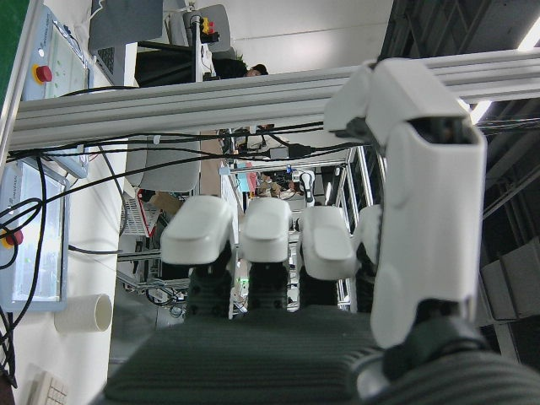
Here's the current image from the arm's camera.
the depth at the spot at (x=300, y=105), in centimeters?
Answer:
~50.1 centimeters
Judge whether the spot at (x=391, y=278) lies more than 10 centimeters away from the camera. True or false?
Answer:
true
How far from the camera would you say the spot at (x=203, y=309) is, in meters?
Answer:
~0.127 meters
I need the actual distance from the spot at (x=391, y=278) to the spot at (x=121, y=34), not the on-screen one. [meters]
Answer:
~1.198 meters
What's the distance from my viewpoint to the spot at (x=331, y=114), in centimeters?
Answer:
~11.7 centimeters
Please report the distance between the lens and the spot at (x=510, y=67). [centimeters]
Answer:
~49.2 centimeters
